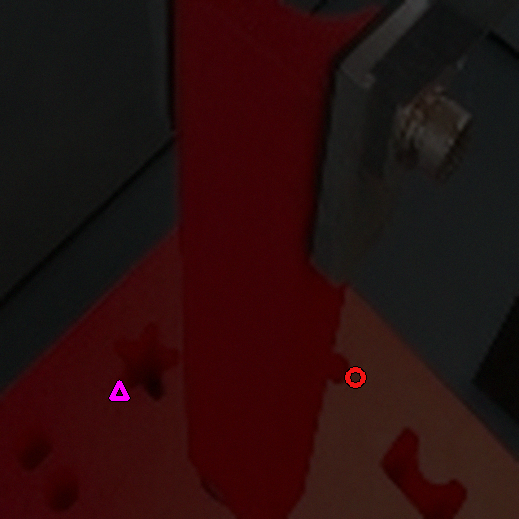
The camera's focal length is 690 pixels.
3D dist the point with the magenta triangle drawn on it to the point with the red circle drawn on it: 5.1 in.
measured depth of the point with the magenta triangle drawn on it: 14.5 in.
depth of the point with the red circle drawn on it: 14.9 in.
